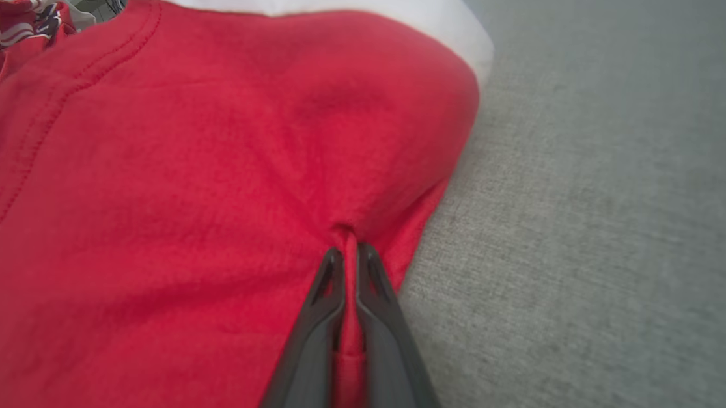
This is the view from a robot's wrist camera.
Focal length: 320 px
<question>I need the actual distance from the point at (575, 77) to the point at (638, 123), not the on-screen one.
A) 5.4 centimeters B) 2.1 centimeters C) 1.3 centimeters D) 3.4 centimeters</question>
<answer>D</answer>
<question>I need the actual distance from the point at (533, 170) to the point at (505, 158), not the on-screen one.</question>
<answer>1.0 centimeters</answer>
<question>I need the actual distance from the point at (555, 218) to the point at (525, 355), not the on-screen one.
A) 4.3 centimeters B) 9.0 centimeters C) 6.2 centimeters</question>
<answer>A</answer>
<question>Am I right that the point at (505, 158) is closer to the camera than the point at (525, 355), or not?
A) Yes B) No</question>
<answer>B</answer>
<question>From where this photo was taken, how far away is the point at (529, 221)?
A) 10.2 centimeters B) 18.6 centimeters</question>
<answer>A</answer>
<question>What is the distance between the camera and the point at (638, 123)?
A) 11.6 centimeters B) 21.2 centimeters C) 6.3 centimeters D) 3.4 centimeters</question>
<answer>A</answer>
